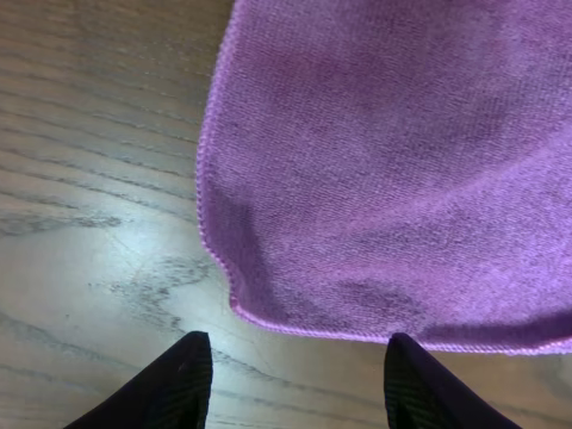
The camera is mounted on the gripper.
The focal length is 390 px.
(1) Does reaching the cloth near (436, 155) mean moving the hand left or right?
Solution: I'd say right.
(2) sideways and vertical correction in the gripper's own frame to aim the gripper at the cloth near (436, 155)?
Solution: It's 6.1 cm to the right and 2.2 cm up.
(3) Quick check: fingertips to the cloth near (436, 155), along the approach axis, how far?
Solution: I'd say 9.0 cm.
